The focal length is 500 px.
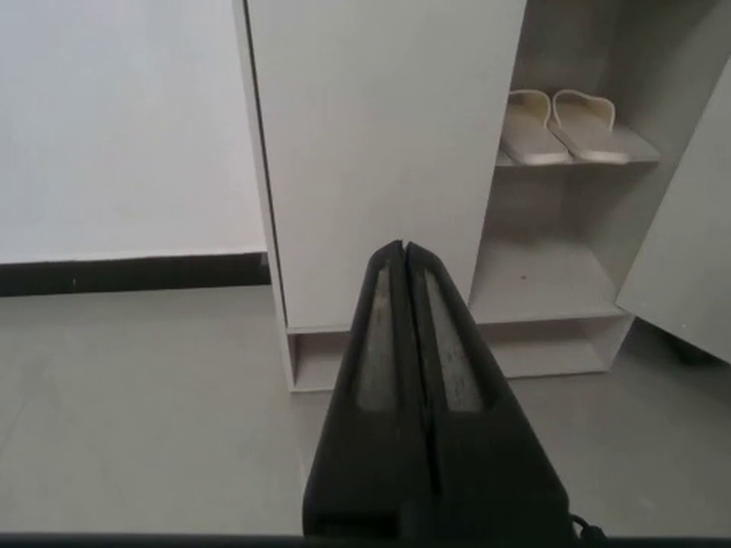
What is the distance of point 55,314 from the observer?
0.850m

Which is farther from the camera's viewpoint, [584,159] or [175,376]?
[175,376]

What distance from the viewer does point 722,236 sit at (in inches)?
22.08

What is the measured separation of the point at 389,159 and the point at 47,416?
62.1 cm

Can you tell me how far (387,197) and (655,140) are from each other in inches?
14.29

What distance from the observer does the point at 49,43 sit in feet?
2.113

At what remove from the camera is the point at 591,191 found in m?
0.776

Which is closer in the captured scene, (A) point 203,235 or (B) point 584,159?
(B) point 584,159

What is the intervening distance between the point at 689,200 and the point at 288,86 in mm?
460

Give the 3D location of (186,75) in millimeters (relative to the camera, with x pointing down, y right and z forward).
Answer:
(-271, -244, 683)

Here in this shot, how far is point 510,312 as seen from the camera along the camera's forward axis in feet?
2.272

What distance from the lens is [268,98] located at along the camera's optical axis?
44.1 centimetres

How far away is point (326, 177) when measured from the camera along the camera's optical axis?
19.66 inches

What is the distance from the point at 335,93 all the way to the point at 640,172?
0.437m

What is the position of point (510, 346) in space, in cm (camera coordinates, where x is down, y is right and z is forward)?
(11.5, 23.3, 79.7)

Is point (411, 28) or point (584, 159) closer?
point (411, 28)

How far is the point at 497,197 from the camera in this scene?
843 mm

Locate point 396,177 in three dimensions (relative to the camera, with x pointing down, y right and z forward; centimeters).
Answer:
(-9.9, 3.2, 51.1)

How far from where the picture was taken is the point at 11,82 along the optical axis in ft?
2.195

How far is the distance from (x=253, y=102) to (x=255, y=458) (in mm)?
468

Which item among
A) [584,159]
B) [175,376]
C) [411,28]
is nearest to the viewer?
[411,28]

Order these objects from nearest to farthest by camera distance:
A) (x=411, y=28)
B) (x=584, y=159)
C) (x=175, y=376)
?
(x=411, y=28)
(x=584, y=159)
(x=175, y=376)

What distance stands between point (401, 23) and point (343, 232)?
0.702ft
